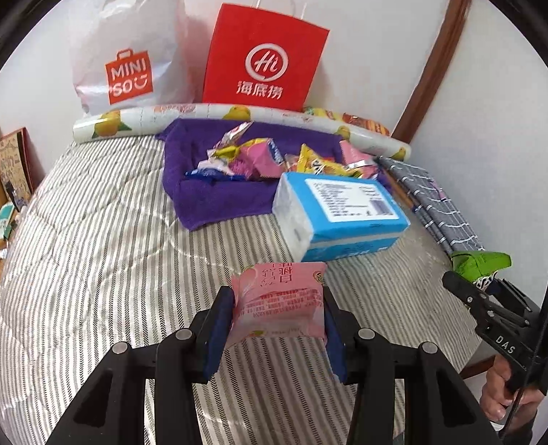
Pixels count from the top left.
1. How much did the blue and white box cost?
I can't tell what the box cost from this photo.
2. Need depth of the fruit-print roll near <207, 111> from the camera. No need to be exact.
353 millimetres
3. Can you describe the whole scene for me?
A black gripper is holding a shiny pink packet above a striped surface. Behind it are a purple cloth container full of colourful packets and a blue and white box, with a rolled printed mat and some bags at the back. Another black robotic arm or gripper is partly visible on the right.
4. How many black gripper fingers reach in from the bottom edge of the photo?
Two
